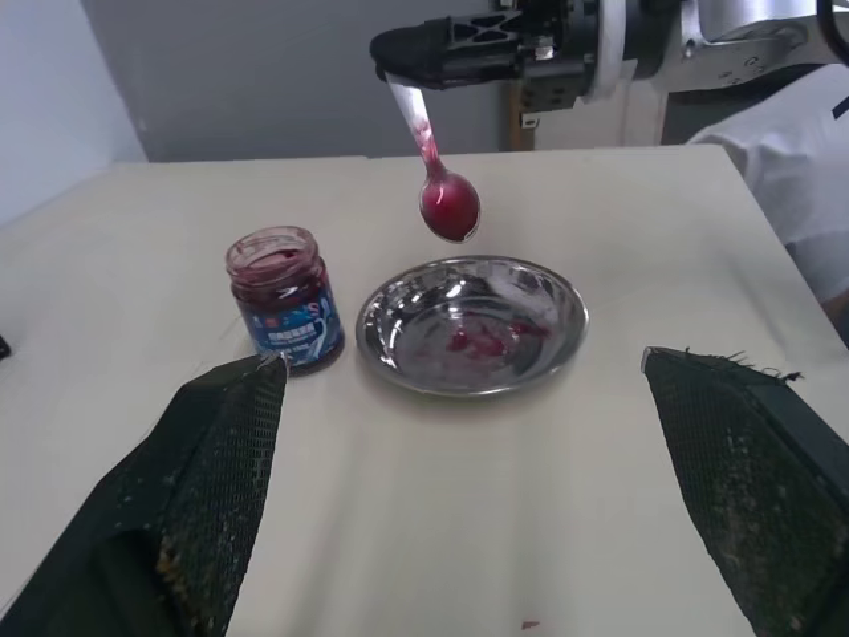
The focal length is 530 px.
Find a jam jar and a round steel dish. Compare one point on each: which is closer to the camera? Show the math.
Jam jar: at (275, 264), depth ≈ 29.1 cm
Round steel dish: at (464, 325), depth ≈ 34.2 cm
Compare the depths: 29.1 < 34.2
Closer: jam jar
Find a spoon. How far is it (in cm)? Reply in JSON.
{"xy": [458, 222], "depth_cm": 31.1}
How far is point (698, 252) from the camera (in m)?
0.397
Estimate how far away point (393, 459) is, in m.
0.272
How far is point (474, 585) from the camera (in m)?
0.215
